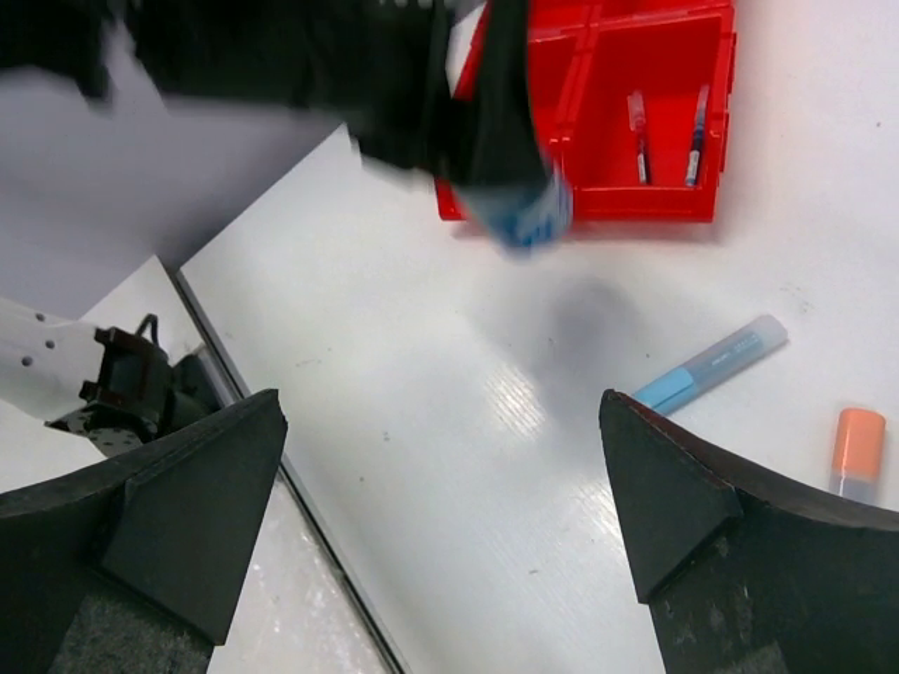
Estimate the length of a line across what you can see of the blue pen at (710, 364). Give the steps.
True span ≈ 2.5 cm
Endpoints: (702, 351), (721, 382)
Apparent span = sqrt((721 - 702)^2 + (382 - 351)^2) = 36 px
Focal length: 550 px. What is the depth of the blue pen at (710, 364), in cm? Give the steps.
Distance = focal length * true span / apparent span = 550 * 2.5 / 36 = 38.2 cm
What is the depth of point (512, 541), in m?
0.391
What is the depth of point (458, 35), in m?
0.699
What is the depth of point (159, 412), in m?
0.450
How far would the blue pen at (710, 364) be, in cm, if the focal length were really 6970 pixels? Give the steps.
Distance = focal length * true span / apparent span = 6970 * 2.5 / 36 = 484.0 cm
